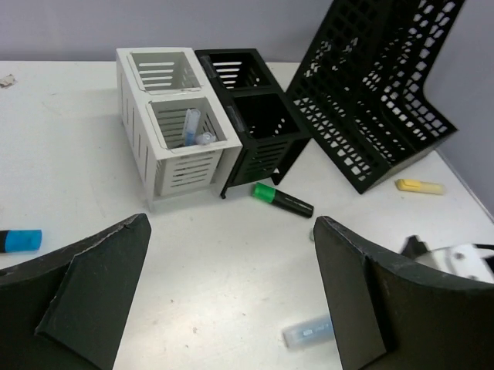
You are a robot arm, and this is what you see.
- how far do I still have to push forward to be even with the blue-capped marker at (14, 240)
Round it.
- 0.09 meters.
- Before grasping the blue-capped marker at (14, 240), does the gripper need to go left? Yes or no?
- Yes.
